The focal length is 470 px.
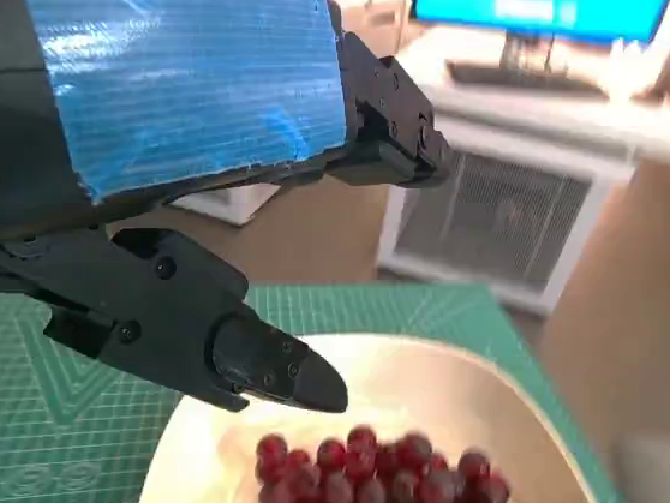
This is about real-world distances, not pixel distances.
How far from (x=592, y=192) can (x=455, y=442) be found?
1186 millimetres

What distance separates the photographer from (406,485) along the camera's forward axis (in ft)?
0.832

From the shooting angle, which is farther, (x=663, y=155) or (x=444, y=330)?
(x=663, y=155)

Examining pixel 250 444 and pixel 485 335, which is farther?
pixel 485 335

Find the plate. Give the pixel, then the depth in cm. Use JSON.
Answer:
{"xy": [508, 402], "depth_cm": 30.7}

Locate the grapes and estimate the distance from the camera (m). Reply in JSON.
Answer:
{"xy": [375, 475], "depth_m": 0.263}

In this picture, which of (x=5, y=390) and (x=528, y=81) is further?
(x=528, y=81)

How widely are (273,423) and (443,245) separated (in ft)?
4.132

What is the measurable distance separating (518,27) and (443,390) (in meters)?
0.994

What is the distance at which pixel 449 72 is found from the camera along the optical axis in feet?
4.098

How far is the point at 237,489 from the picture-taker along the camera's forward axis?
0.913 feet

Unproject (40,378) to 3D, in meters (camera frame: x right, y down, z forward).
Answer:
(-0.213, 0.092, 0.345)

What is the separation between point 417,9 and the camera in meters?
1.077

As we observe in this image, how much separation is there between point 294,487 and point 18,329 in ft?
0.883

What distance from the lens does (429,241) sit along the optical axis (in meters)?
1.515

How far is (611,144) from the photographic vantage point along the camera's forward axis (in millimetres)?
1069

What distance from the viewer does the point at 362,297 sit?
46.9 cm

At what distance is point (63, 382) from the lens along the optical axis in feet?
1.129

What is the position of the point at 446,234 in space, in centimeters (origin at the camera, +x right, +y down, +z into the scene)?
(35.3, -5.4, 148.7)
